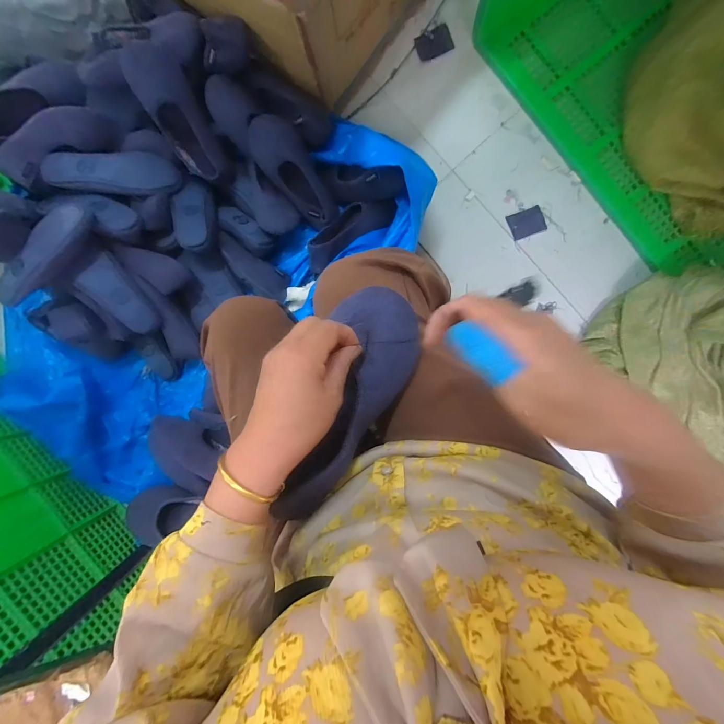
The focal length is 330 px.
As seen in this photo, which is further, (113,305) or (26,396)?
(26,396)

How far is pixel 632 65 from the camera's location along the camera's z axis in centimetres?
70.4

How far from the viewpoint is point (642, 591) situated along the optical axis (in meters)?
0.17

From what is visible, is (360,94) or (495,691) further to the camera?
(360,94)

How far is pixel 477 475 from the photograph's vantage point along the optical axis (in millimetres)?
293

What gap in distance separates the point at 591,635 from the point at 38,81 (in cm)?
119.6

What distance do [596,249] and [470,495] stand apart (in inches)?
29.71

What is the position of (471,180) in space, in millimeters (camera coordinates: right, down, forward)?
(263, -436, 800)

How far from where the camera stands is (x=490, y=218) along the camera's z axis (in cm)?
79.9

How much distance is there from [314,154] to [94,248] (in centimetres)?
50.6

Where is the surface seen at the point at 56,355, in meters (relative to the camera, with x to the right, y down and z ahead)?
(-0.821, -0.016, 0.894)

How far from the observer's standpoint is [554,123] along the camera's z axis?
782mm

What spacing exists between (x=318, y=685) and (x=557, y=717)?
0.358 ft

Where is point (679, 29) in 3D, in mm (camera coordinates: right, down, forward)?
(608, -636, 637)

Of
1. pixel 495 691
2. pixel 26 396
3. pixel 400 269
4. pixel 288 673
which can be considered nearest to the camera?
pixel 495 691

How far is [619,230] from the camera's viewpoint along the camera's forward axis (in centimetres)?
78.3

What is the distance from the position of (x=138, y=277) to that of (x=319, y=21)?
60.1 centimetres

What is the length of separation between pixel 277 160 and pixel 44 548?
0.98 meters

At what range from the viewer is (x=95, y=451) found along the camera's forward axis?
867 mm

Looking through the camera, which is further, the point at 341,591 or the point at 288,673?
the point at 341,591

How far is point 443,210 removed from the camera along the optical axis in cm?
81.7

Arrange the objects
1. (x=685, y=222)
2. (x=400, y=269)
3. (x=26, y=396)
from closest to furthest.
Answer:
(x=400, y=269) < (x=685, y=222) < (x=26, y=396)

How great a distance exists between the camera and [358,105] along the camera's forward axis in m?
0.80
